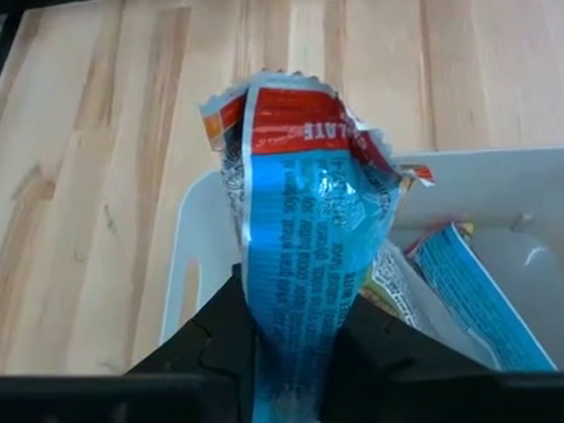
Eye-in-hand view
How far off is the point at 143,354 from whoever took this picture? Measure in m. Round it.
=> 0.26 metres, roughly.
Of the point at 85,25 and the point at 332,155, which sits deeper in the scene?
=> The point at 85,25 is the more distant one.
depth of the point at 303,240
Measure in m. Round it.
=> I'd say 0.07 metres.
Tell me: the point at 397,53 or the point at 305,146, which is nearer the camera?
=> The point at 305,146 sits closer.
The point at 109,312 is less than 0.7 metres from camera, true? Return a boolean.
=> True
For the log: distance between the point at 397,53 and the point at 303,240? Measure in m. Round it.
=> ~0.29 metres
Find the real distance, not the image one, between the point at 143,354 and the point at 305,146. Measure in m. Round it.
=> I get 0.23 metres.
